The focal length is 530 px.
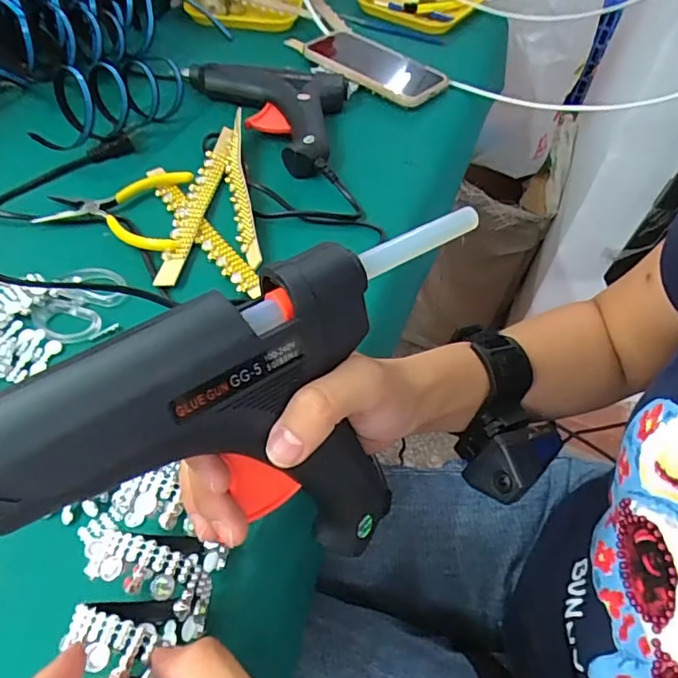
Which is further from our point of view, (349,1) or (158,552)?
(349,1)

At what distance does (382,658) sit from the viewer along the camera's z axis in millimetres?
366

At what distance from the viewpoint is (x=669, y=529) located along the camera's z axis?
0.763 feet

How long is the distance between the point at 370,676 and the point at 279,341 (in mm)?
283

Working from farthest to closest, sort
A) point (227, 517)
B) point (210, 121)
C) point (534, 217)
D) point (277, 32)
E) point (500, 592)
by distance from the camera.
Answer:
point (534, 217) → point (277, 32) → point (210, 121) → point (500, 592) → point (227, 517)

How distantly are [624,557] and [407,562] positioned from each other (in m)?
0.20

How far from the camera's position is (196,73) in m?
0.51

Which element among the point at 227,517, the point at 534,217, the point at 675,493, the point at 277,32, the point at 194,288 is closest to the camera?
the point at 227,517

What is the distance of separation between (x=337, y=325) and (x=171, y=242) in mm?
239

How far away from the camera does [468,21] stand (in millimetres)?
600

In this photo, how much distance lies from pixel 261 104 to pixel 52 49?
0.22 m

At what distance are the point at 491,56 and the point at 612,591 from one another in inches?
23.88

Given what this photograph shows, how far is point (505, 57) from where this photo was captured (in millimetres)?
663

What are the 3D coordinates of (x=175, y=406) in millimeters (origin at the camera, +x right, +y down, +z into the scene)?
(-54, 22, 175)

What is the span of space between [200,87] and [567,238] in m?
0.52

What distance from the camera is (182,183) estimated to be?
0.44 m

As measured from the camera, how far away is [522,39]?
0.65 metres

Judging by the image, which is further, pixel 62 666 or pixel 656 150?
pixel 656 150

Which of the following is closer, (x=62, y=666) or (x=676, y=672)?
(x=62, y=666)

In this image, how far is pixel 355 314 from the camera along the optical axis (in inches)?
8.14

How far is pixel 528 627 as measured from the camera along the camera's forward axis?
0.37m

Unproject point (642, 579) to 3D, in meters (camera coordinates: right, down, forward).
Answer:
(0.142, 0.113, 0.247)

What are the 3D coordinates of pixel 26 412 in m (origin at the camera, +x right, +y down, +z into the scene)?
(-0.091, 0.021, 0.154)
